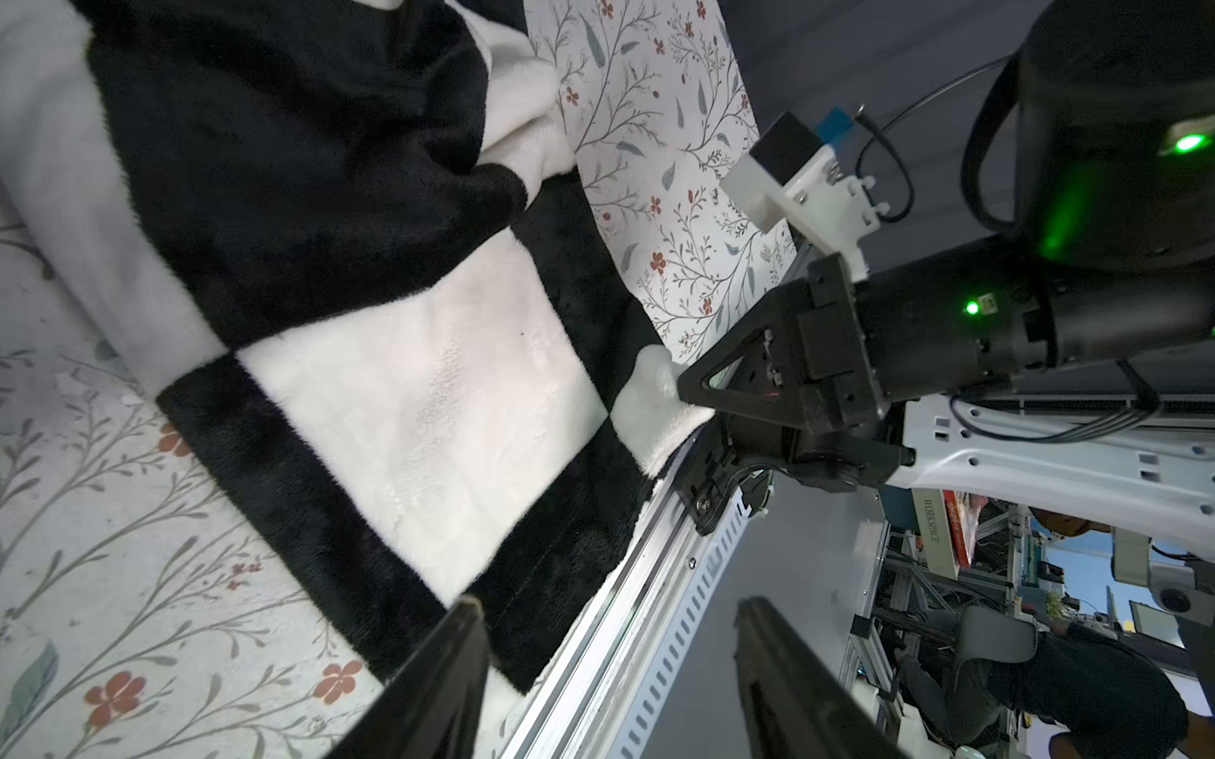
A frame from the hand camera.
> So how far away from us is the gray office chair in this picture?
185.7 cm
